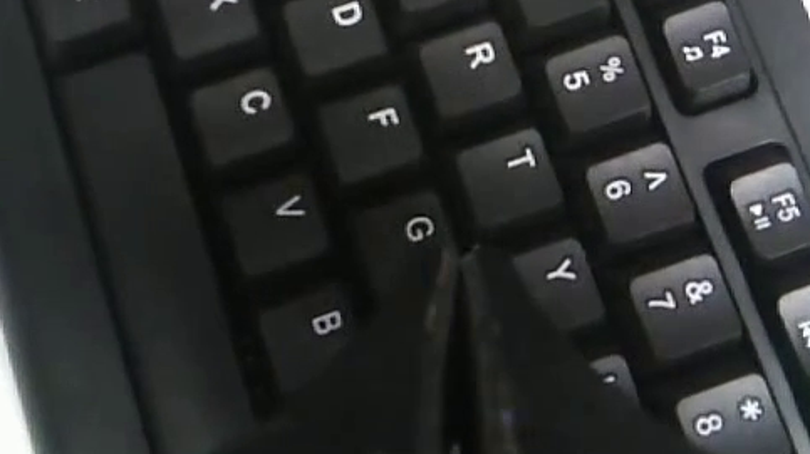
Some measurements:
<question>gripper pushed 5.6 cm where it points... still short of the keyboard at (332, 22)? Yes or no?</question>
<answer>no</answer>
<question>The keyboard at (332, 22) is on the left or the right of the end effector?</question>
<answer>left</answer>
<question>How far is the keyboard at (332, 22) displaced vertically from the end effector's aim, in the end effector frame? Give it in cm. Number only. Count down as positive.</question>
<answer>-4.0</answer>
